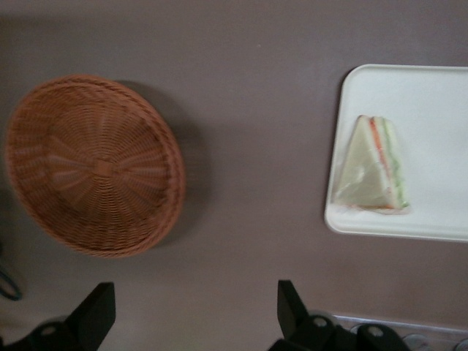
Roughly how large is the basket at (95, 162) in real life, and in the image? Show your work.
Physical size ≈ 28.7 cm
Edge pixels: (30, 93), (161, 238)
Size in pixels = √((161 − 30)² + (238 − 93)²) = 195 px
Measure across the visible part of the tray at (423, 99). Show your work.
Physical size ≈ 27.0 cm
Edge pixels: (396, 235), (401, 66)
Size in pixels = √((401 − 396)² + (235 − 66)²) = 169 px
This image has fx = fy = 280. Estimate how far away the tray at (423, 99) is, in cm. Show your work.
Distance = focal length × physical size / size in pixels = 280 × 27.0 / 169 = 44.7 cm
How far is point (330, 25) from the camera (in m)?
0.402
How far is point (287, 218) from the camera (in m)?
0.490
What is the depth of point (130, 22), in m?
0.424
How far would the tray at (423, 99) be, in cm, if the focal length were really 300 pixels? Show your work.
Distance = focal length × physical size / size in pixels = 300 × 27.0 / 169 = 47.9 cm
